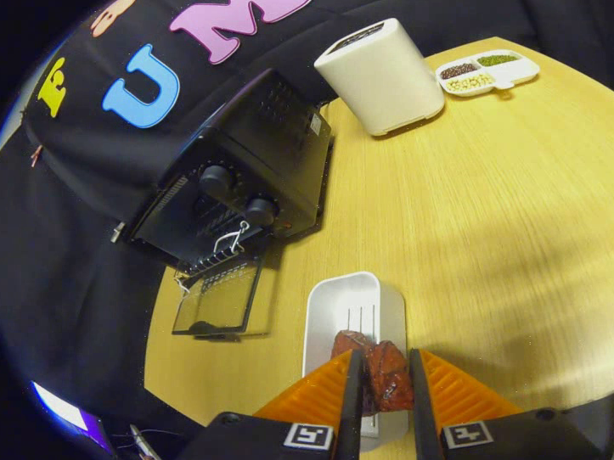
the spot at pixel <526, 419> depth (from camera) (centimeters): 4
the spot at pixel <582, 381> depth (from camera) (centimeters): 8
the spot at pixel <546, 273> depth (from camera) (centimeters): 14
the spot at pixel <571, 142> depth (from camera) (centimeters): 16
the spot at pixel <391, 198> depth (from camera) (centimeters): 29
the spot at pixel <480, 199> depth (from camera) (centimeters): 21
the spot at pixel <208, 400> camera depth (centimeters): 36
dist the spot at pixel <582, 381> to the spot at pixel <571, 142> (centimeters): 24
